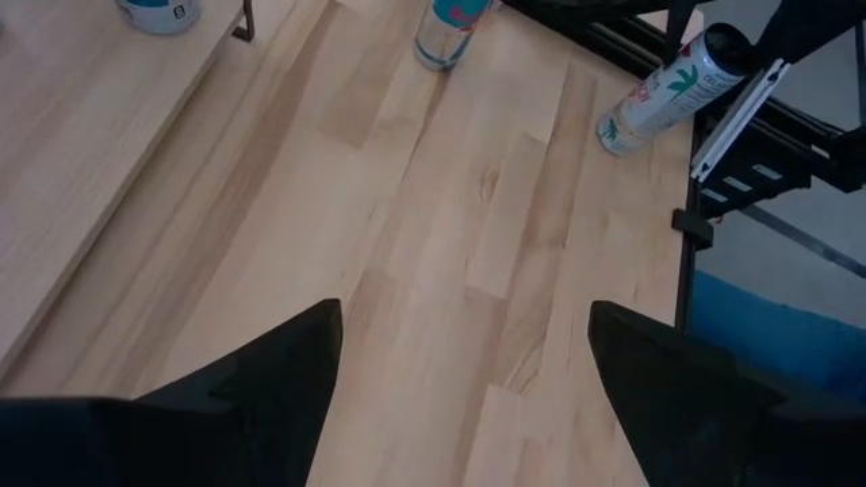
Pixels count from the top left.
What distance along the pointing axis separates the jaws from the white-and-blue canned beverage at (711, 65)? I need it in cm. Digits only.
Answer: 31.5
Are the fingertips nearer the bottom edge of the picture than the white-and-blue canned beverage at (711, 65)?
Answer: yes
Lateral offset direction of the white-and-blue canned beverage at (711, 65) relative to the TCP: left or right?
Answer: right
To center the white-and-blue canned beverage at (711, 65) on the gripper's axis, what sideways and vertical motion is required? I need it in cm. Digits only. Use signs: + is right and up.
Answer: [22.9, 7.6]
